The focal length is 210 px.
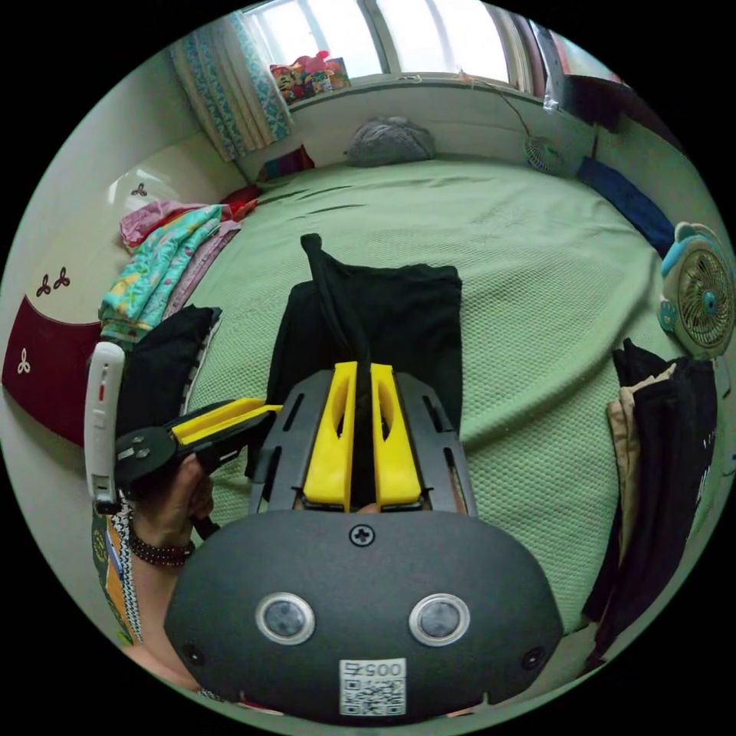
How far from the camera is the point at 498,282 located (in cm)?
29.1

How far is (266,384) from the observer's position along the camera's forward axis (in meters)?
0.297

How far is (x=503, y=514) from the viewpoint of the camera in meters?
0.176

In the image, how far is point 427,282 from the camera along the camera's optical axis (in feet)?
0.942

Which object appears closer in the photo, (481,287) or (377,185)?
(481,287)

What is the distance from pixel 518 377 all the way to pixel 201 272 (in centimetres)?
90.6

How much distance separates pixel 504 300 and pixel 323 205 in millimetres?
651

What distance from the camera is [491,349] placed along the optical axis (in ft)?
0.843

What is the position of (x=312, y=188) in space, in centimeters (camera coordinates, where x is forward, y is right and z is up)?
(71.4, -25.5, 81.6)

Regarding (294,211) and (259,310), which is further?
(294,211)

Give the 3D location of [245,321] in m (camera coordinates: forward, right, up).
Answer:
(0.371, -0.243, 0.103)

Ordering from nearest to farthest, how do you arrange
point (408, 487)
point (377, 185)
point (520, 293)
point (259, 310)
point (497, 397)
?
point (408, 487) < point (497, 397) < point (520, 293) < point (259, 310) < point (377, 185)

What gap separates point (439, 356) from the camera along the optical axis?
250 millimetres

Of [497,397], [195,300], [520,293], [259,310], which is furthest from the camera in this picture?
[195,300]

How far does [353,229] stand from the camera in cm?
44.6

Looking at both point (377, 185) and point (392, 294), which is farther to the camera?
point (377, 185)

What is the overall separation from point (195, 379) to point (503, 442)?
19.83 inches

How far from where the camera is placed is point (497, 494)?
186 millimetres

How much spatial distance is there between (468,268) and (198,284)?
79.6 cm

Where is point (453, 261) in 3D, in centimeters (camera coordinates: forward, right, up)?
(33.2, 14.7, 19.8)

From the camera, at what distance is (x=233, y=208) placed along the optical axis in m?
0.682

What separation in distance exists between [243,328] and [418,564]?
16.99 inches

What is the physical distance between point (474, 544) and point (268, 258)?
2.047ft
